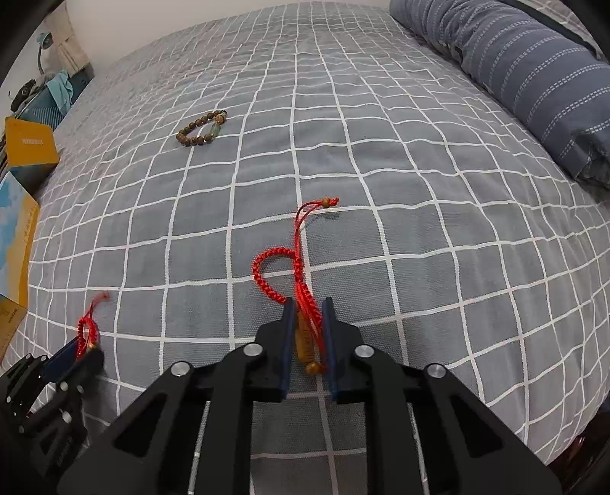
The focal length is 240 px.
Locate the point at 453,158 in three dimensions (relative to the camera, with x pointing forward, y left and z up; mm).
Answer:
(173, -128, 81)

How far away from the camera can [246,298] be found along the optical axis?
5.15 inches

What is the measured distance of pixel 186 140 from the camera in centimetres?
19.3

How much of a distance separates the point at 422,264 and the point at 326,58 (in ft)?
1.332

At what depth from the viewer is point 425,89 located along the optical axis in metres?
0.251

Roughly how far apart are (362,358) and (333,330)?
0.021m

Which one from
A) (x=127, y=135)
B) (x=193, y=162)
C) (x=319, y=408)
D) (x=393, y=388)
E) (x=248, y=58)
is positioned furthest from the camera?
(x=248, y=58)

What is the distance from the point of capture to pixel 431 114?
20.9 cm

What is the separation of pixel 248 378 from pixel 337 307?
0.236ft

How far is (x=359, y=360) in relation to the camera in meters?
0.070

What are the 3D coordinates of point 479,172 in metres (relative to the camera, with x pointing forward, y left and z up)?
(0.164, -0.151, 0.068)

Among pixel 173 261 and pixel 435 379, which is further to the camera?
pixel 173 261

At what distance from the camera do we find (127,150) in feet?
0.710

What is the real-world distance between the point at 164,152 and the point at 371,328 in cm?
24.7

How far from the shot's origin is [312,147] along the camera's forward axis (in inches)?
7.26

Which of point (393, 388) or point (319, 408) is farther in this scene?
point (319, 408)

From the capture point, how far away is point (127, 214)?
161 millimetres

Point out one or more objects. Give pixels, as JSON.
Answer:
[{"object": "brown bead bracelet", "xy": [201, 128]}, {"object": "yellow box", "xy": [32, 147]}]
